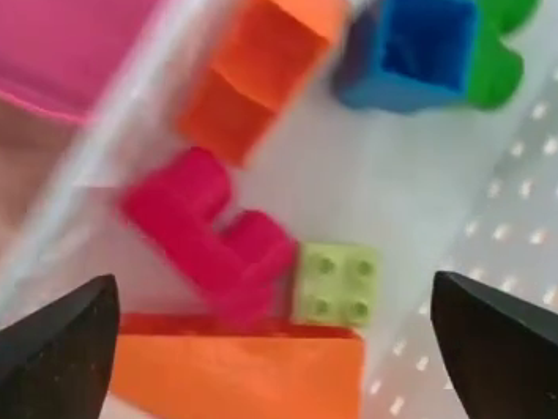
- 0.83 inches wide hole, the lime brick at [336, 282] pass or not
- No.
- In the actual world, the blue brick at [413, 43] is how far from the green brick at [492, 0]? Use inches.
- Approx. 1.3 inches.
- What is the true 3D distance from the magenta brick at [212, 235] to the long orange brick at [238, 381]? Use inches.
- Approx. 2.2 inches.
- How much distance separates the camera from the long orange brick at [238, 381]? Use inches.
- Approx. 7.5 inches.
